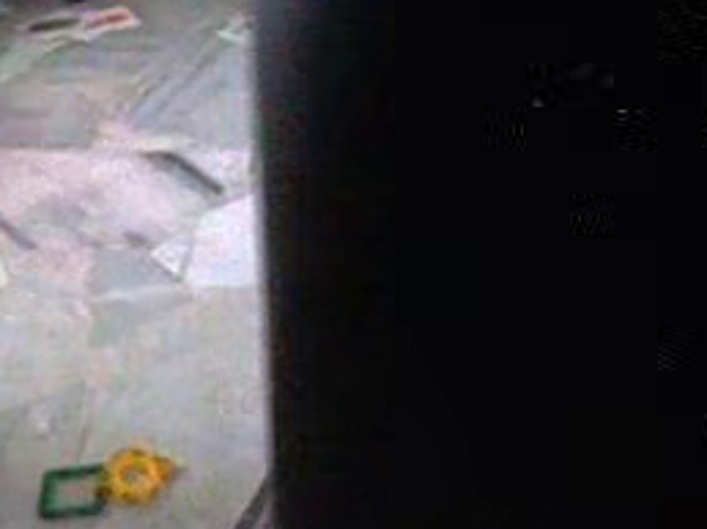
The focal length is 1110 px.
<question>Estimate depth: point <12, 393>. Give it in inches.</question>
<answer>49.8 in.</answer>
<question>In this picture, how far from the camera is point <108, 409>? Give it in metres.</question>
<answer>1.233 m.</answer>
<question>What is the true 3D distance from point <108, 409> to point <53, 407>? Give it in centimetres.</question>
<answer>6.3 cm.</answer>
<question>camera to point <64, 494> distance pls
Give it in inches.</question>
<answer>44.5 in.</answer>
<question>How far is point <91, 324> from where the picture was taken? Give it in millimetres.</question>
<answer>1363 mm.</answer>
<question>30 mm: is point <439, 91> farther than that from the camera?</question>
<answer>Yes.</answer>
